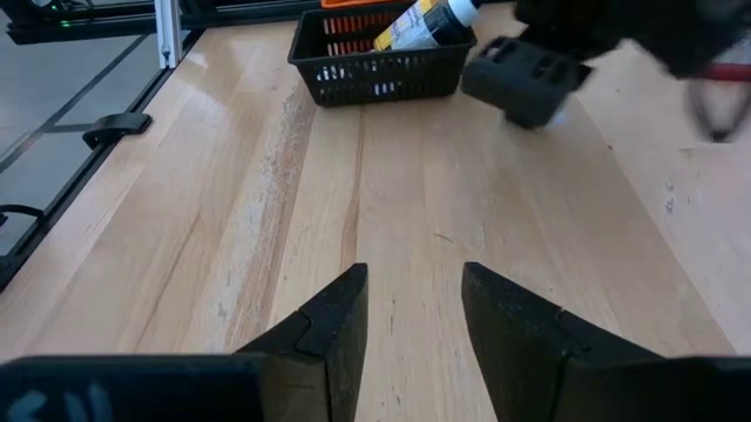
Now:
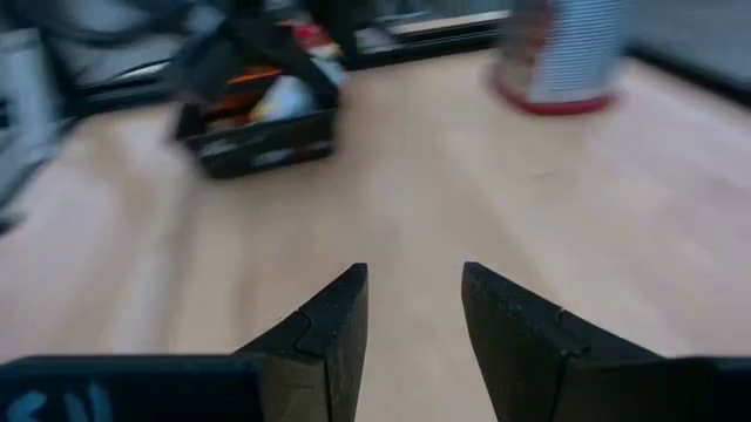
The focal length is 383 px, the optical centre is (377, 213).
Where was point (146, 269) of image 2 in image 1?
[255, 188]
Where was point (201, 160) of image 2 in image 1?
[311, 85]
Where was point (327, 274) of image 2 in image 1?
[437, 225]
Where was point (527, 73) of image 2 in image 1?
hidden
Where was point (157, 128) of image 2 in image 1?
[274, 47]
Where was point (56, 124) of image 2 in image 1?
[181, 34]
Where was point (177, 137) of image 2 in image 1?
[292, 59]
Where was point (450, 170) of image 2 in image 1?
[586, 130]
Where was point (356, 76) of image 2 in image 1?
[481, 9]
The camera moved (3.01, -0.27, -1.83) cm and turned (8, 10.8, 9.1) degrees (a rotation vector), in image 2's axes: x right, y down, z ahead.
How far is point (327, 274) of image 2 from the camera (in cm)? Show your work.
In image 1: (437, 225)
Lens distortion: small
With the camera's turn undone = (437, 225) rotated by (-8, -10.8, -9.1) degrees = (370, 275)
Disparity in x = 370 - 327 = 43 px
Pixels from centre = 370 - 377 = -7 px
Depth = (focal length * move right - pixels from centre * move ahead) / disparity = (383 * 3.01 - (-7) * (-1.83)) / 43 = (1152.83 - 12.81) / 43 = 1140.02 / 43 = 26.5 cm
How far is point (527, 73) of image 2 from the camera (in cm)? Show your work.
In image 1: hidden, so can't triangulate
Estimated depth ≈ 40.9 cm
